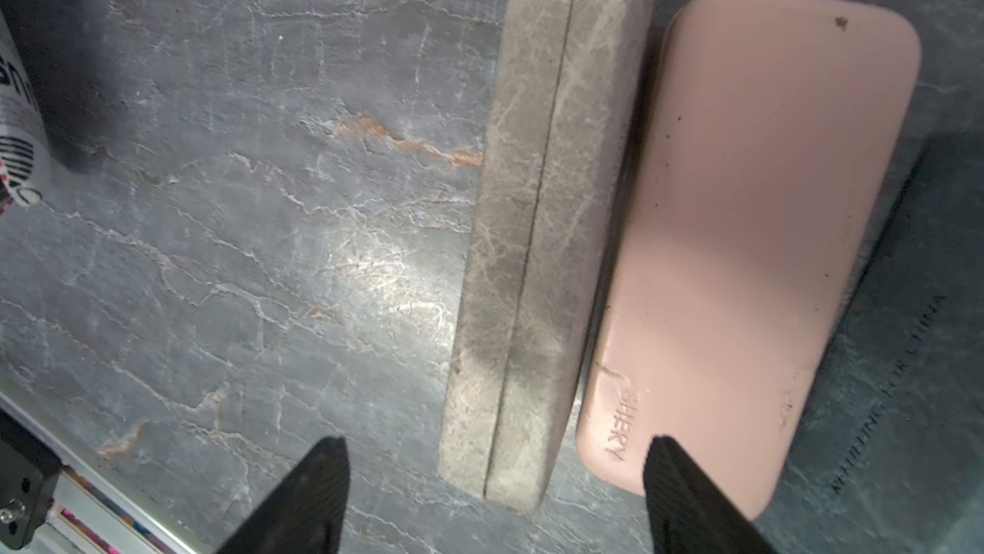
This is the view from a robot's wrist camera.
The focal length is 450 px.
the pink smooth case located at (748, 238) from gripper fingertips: 10 centimetres.
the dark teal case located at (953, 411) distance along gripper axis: 2 centimetres.
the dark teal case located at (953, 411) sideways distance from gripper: 12 centimetres right.
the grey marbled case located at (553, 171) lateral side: Right.
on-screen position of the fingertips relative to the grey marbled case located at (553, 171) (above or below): Below.
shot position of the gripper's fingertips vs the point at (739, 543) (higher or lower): Higher.
